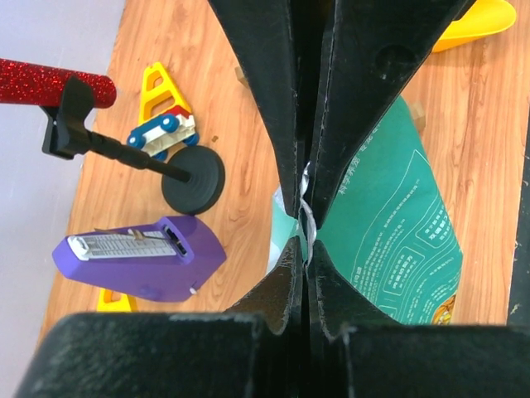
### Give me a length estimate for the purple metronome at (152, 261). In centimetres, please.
Roughly 19.6 cm.

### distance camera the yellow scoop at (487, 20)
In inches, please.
The camera is 16.1 in from the yellow scoop at (487, 20).

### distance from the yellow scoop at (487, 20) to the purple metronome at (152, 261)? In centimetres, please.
About 48.4 cm, straight-line.

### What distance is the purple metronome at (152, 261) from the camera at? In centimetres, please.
Looks like 42.7 cm.

